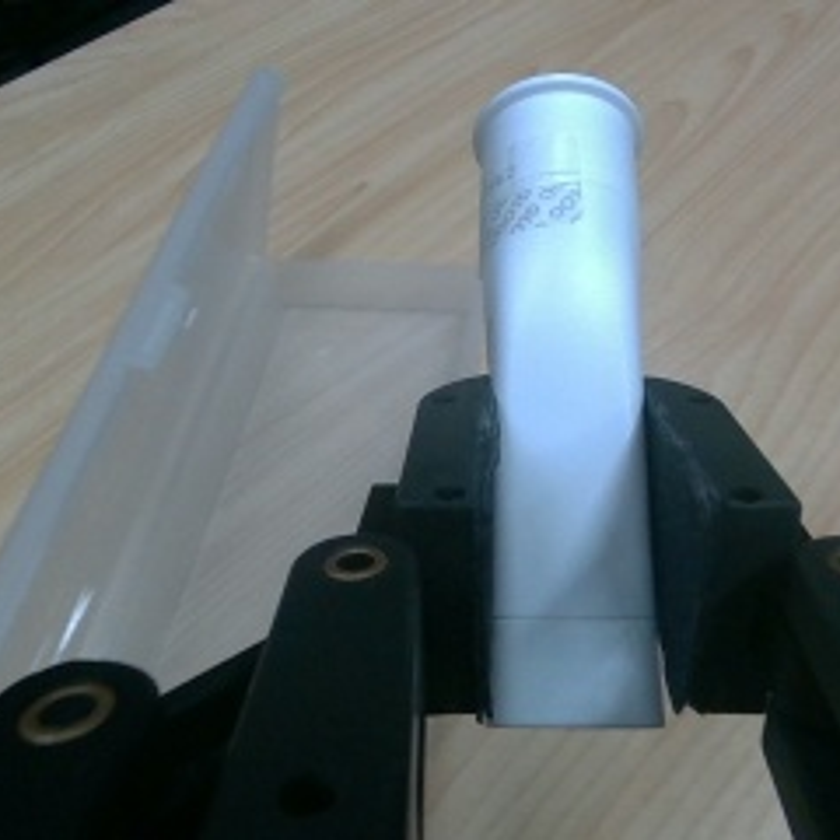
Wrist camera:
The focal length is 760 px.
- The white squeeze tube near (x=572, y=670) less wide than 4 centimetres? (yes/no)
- Yes.
